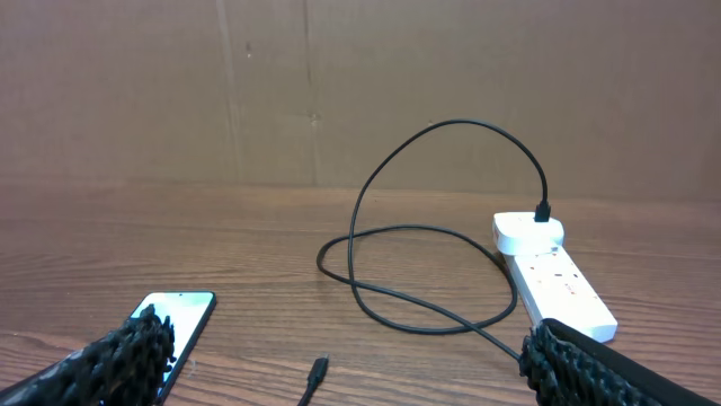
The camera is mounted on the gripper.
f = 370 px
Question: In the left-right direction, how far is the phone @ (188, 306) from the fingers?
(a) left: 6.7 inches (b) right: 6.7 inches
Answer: (a) left: 6.7 inches

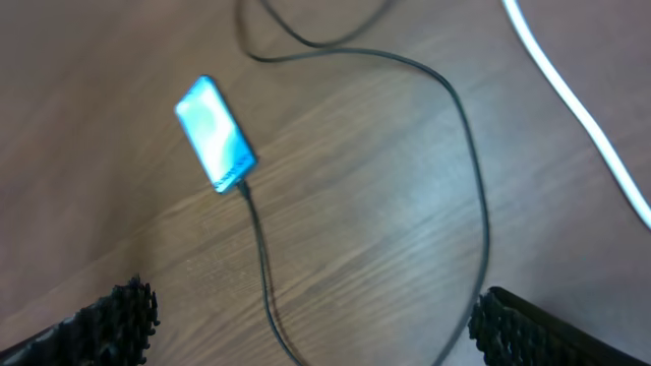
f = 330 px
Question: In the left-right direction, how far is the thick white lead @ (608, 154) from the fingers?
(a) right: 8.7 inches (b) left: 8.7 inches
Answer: (a) right: 8.7 inches

